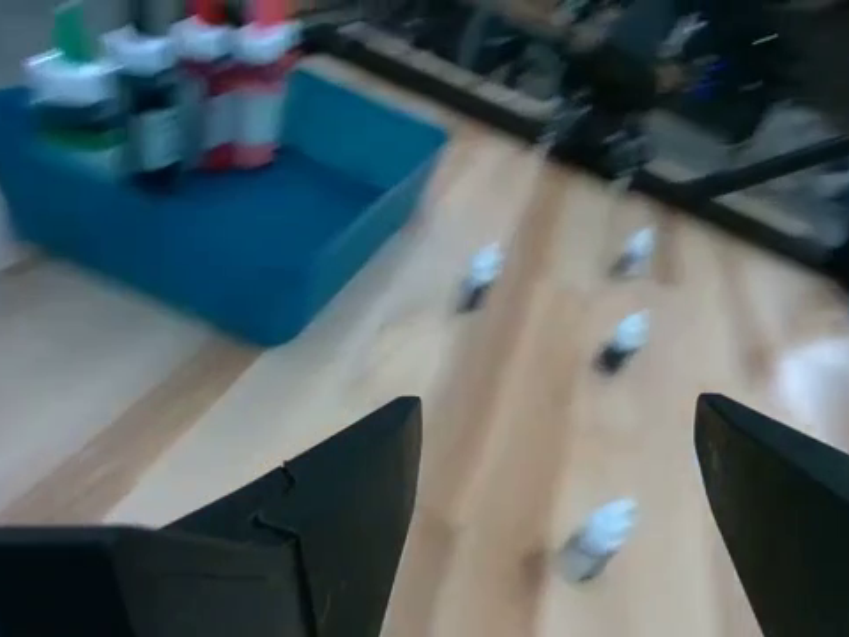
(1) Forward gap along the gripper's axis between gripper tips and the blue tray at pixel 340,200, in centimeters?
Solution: 36.7 cm more.
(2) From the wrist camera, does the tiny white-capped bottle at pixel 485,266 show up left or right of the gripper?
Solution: I'd say left.
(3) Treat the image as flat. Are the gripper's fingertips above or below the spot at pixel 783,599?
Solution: In the image, the gripper's fingertips are above the spot at pixel 783,599.
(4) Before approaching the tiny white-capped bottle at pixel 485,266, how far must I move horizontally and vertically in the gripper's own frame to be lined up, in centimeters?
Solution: The gripper should go 2.9 cm left and 4.0 cm down.
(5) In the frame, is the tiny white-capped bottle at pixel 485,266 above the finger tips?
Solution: Yes.
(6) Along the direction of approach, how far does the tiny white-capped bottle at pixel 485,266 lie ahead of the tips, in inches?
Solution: 11.1 in in the pointing direction.
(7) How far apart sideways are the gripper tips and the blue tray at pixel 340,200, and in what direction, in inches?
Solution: Close to 5.8 in left.
